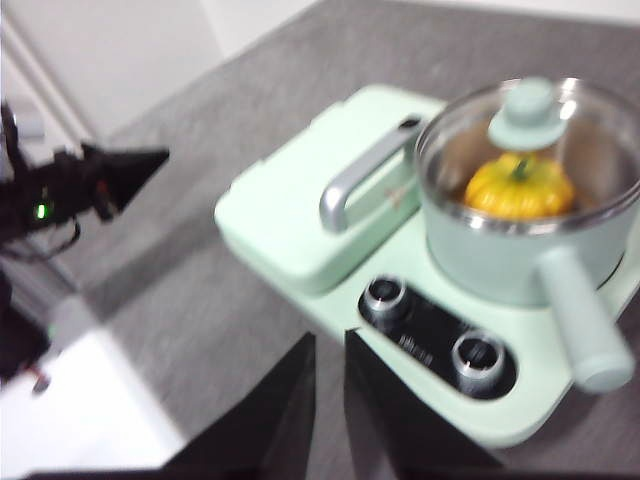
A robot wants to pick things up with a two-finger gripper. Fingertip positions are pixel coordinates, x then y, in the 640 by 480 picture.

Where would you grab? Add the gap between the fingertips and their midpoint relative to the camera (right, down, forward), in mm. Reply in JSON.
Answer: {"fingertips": [[439, 360], [522, 366]], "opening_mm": 55, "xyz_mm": [106, 87, 316]}

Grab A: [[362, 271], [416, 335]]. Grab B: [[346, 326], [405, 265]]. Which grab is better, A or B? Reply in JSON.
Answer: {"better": "A", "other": "blocked"}

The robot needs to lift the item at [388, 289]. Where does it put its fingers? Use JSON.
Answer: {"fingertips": [[379, 270], [398, 335]]}

